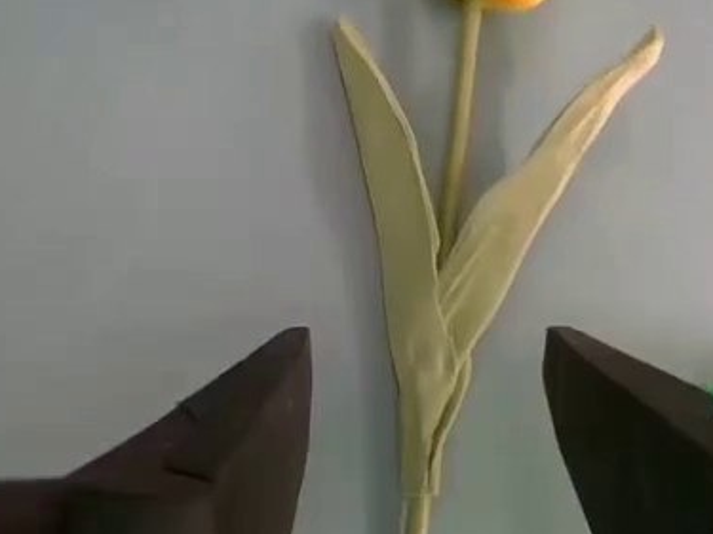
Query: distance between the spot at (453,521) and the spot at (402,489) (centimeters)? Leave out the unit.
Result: 1.4
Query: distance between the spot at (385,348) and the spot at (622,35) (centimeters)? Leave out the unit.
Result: 10.7
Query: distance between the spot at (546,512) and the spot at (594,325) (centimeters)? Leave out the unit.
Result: 4.5
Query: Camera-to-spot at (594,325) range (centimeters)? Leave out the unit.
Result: 14.8
